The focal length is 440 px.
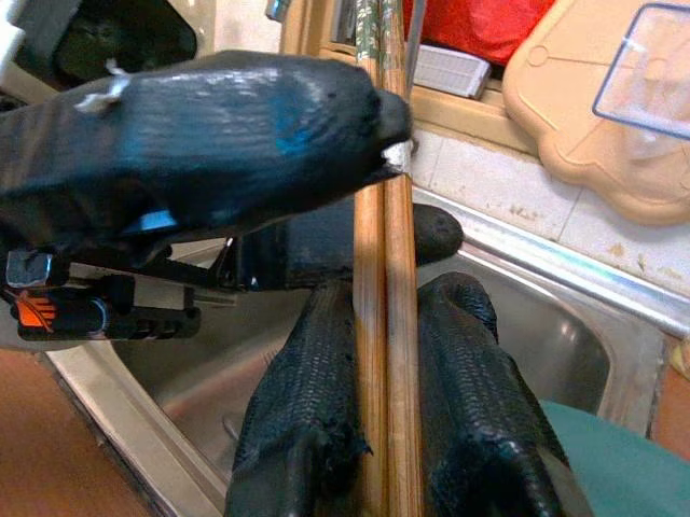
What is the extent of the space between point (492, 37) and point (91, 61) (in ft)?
1.79

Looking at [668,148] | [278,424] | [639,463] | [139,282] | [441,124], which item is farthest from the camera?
[441,124]

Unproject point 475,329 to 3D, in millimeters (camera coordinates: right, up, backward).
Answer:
(23, -13, -75)

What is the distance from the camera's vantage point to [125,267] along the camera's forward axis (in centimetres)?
10.6

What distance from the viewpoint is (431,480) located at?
60 mm

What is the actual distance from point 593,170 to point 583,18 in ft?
0.51

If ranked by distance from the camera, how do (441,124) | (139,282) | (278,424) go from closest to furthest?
1. (278,424)
2. (139,282)
3. (441,124)

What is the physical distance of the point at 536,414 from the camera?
0.201ft

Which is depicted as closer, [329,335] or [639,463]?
[329,335]

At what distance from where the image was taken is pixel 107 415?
0.729ft

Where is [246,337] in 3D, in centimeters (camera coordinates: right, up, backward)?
(-11.2, -9.6, -50.0)

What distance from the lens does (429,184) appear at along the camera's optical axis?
60.6 cm

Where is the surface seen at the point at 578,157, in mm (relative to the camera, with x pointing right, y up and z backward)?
(253, 104, -465)

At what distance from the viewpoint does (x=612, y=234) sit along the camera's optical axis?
473 mm

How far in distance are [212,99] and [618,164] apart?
492 millimetres

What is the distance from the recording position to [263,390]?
0.218ft

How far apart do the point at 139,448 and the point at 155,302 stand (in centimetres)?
13.4

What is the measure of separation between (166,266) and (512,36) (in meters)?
0.55

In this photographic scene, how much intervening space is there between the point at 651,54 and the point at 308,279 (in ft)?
1.45

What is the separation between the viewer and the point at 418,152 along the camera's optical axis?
60.8 cm

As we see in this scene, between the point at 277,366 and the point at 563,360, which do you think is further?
the point at 563,360

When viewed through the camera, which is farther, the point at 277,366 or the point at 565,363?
the point at 565,363

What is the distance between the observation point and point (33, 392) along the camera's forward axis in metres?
0.23
